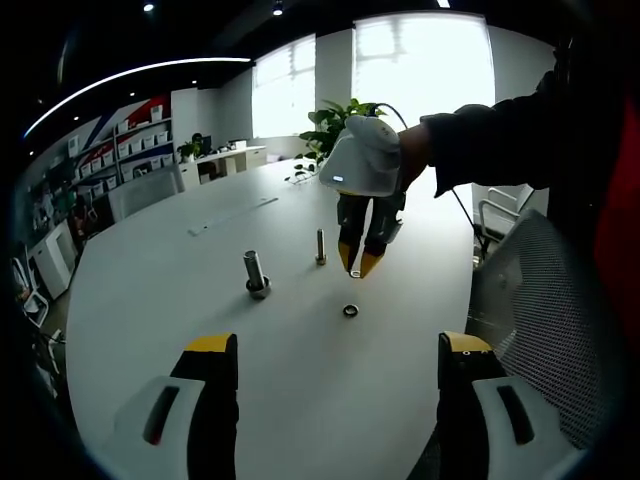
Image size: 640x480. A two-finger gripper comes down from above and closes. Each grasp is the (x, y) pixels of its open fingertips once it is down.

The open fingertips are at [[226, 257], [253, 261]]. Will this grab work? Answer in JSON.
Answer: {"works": false, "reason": "misses"}

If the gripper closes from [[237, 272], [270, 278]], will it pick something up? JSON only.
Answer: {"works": true}

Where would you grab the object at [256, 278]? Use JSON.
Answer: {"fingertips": [[239, 283], [266, 261]]}

